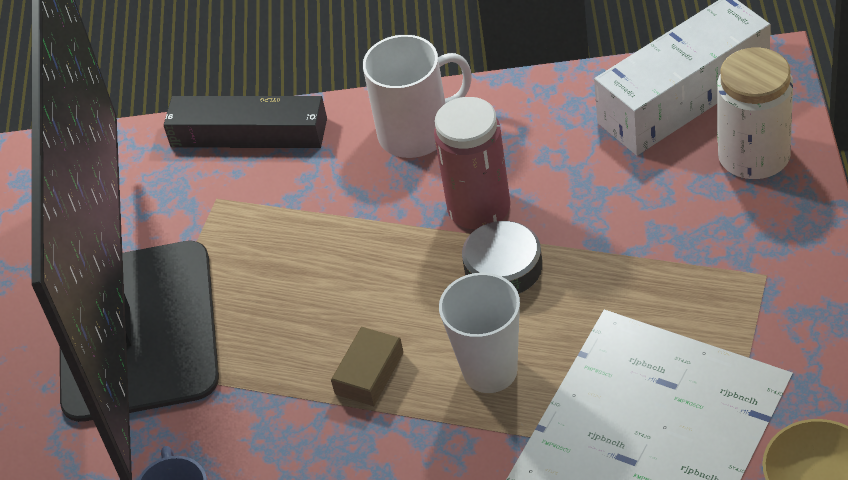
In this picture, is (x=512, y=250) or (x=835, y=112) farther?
(x=835, y=112)

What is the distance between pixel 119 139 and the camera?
2.222 meters

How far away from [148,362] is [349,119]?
403mm

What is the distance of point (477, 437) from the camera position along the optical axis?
1881 mm

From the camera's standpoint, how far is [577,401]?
1893 millimetres

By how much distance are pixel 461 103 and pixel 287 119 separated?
0.857ft

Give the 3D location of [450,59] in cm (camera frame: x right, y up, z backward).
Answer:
(3.0, 20.4, -210.2)

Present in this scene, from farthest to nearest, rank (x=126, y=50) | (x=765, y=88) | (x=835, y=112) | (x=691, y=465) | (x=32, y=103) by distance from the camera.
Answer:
(x=126, y=50) → (x=835, y=112) → (x=765, y=88) → (x=691, y=465) → (x=32, y=103)

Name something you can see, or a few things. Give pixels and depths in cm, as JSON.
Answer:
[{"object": "box", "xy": [674, 74], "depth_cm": 207.3}, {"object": "can", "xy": [504, 253], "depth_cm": 198.6}]

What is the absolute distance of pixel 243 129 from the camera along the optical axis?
2.161 metres

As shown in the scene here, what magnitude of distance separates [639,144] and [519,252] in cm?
21.3

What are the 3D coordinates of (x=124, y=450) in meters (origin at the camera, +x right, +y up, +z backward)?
(-0.289, -0.203, -1.792)

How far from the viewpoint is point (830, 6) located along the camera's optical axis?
11.512ft

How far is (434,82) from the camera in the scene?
2.079m

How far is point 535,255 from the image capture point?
1.980 meters

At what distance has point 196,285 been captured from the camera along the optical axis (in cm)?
204.5

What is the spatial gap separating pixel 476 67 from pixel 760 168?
153.0 cm

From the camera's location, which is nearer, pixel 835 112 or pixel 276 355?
pixel 276 355
